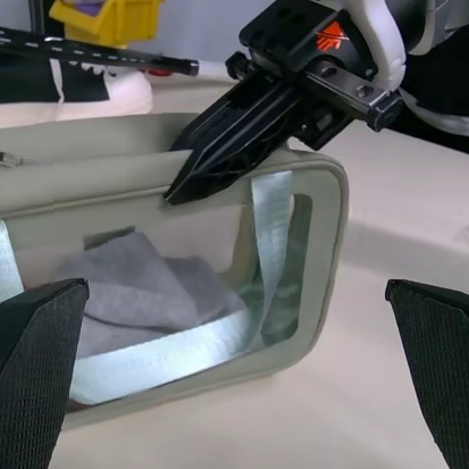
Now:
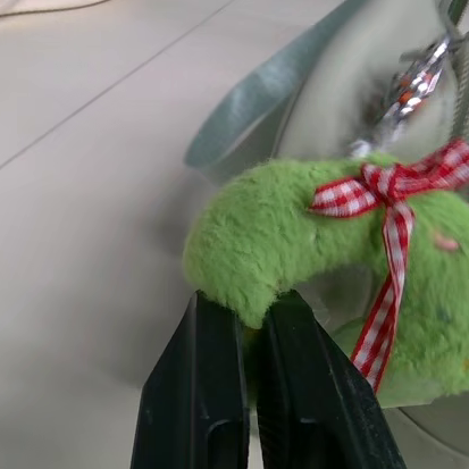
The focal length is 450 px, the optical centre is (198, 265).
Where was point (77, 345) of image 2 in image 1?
hidden
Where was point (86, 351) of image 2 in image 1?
hidden
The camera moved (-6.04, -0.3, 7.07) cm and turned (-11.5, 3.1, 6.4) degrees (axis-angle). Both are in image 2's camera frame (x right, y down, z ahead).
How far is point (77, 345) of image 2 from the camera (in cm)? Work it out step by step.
Same point in image 1: hidden, so can't triangulate
Depth by eye: about 20.4 cm
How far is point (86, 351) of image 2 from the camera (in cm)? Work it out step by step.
Same point in image 1: hidden, so can't triangulate
Depth by eye: about 20.2 cm
